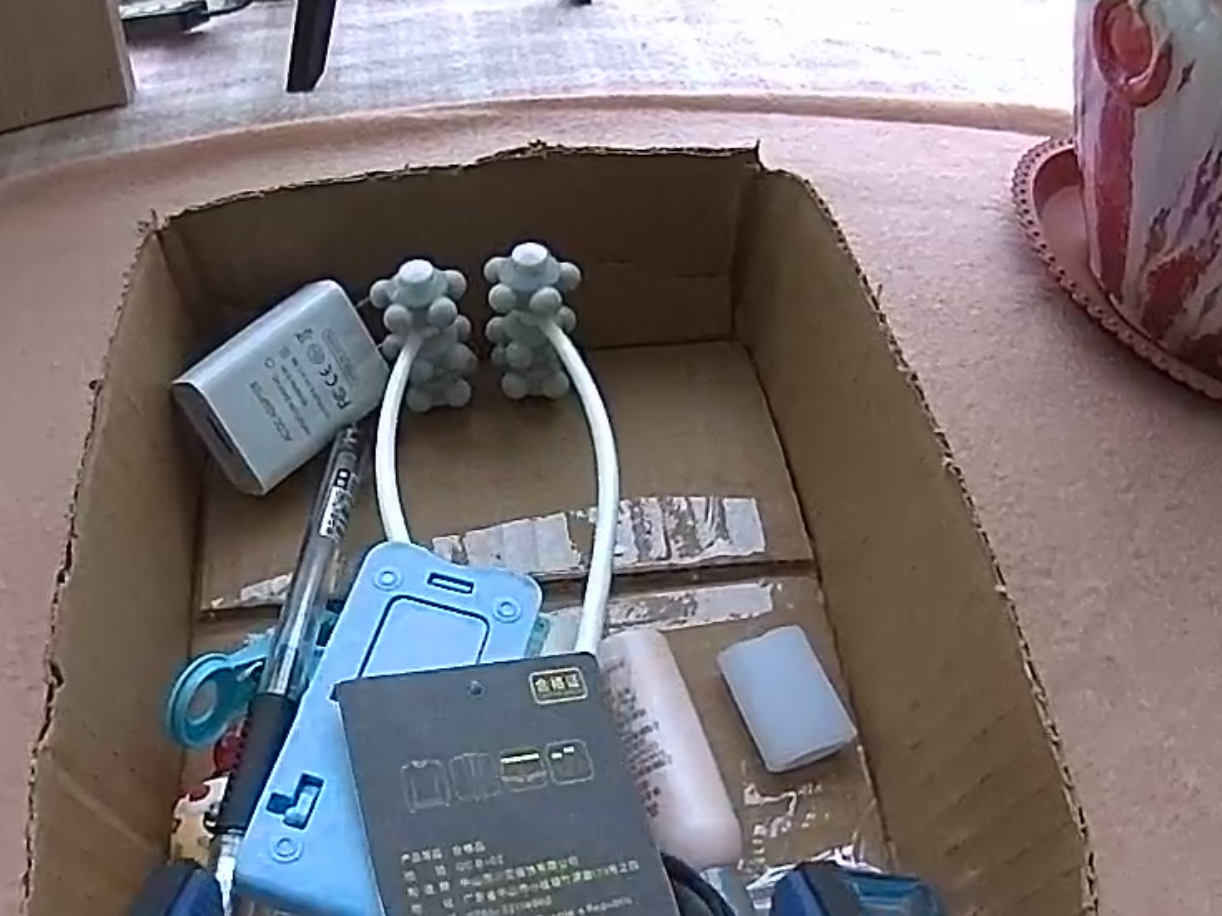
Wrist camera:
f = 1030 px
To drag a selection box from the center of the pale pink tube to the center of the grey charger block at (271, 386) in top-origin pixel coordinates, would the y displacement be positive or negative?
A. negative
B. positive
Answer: A
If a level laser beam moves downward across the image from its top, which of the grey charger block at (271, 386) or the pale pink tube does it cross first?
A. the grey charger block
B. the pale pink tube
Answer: A
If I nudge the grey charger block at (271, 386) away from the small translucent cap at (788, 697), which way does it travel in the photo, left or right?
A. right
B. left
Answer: B
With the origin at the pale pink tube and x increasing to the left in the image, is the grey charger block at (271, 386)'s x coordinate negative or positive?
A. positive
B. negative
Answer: A
